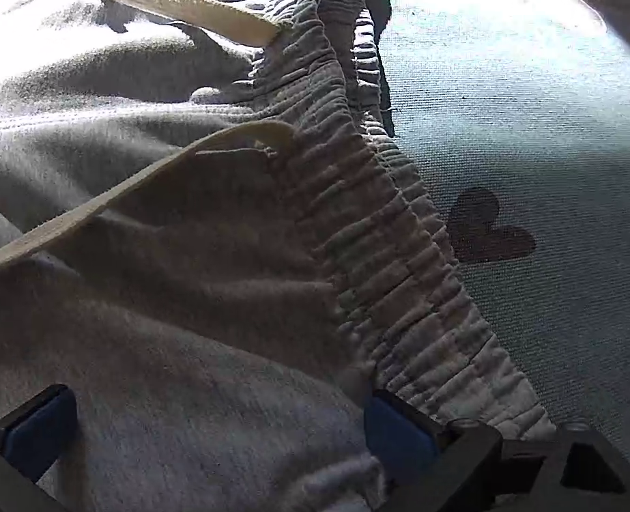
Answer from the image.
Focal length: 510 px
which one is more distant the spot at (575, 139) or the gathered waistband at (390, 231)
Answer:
the spot at (575, 139)
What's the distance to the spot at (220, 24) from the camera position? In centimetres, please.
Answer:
19.4 centimetres
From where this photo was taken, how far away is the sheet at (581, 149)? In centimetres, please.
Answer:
23.0 centimetres
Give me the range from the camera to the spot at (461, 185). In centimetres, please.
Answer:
20.5 centimetres
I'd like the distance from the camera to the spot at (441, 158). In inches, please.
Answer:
8.3 inches
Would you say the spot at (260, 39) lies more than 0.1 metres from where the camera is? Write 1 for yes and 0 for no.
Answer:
1
